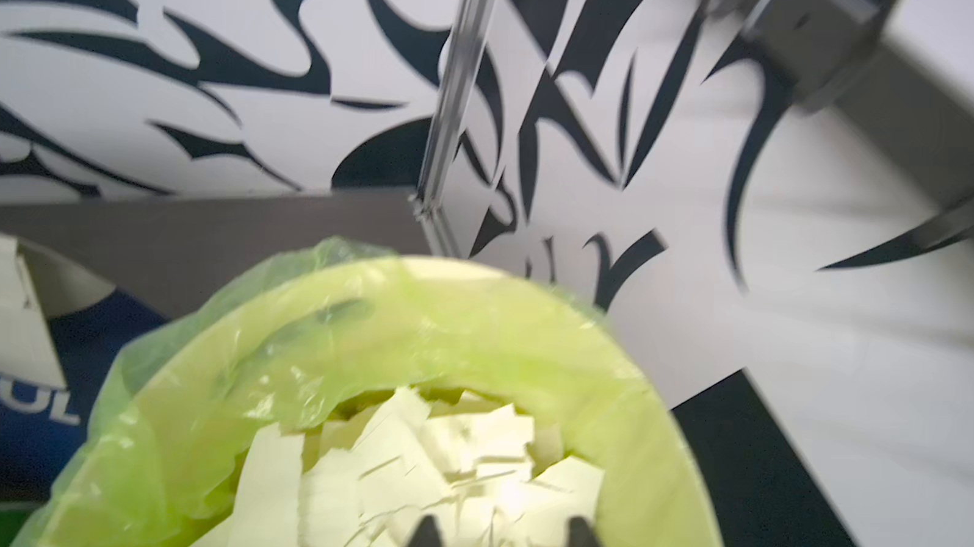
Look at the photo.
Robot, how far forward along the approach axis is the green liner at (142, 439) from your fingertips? Roughly 49mm
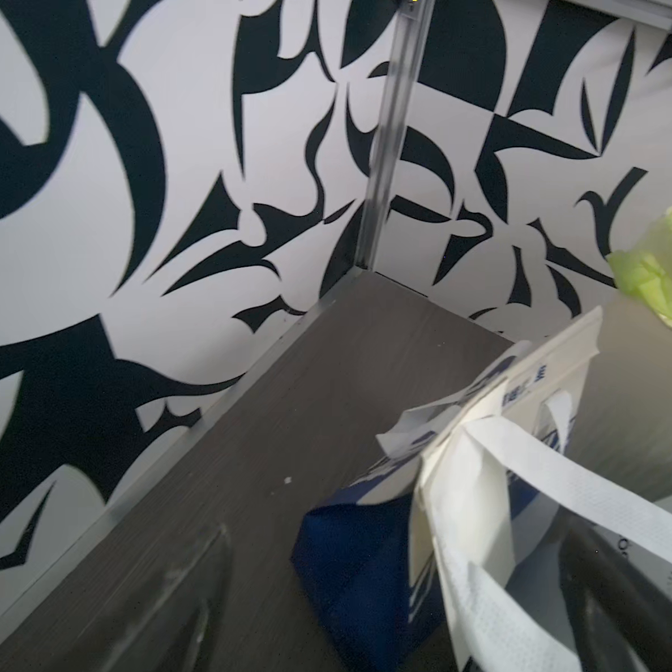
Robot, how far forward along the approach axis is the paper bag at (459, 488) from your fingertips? Roughly 59mm
